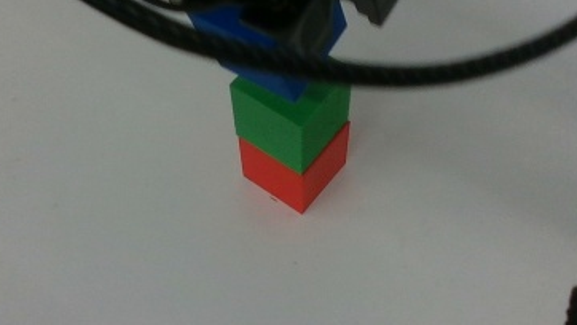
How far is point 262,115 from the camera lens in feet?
1.325

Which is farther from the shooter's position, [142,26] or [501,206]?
[501,206]

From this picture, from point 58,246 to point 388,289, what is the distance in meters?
0.209

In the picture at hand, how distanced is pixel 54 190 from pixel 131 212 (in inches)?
2.19

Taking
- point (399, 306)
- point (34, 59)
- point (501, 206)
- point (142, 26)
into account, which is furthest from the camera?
point (34, 59)

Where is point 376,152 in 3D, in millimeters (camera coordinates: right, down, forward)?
(59, -7, 489)

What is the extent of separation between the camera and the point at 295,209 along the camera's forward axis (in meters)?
0.465

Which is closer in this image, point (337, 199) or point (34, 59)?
point (337, 199)

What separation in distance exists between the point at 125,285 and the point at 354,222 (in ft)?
0.492

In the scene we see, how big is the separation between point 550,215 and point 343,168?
0.435ft

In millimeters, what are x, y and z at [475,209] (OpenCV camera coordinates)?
(119, 30, 467)

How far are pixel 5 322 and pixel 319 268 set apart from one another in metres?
0.194

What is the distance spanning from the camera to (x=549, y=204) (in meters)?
0.468

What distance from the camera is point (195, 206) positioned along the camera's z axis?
0.466m

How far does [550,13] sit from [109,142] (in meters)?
0.340

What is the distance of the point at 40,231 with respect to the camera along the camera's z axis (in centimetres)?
45.7

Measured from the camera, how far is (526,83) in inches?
20.46

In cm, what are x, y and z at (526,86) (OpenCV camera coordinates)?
(16.6, -5.3, 51.9)

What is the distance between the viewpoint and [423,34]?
54.7cm

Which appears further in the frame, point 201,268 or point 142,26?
point 201,268

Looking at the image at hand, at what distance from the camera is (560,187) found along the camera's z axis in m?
0.476

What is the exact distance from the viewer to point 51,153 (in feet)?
1.597

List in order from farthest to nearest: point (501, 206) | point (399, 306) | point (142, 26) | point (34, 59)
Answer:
point (34, 59) > point (501, 206) > point (399, 306) > point (142, 26)
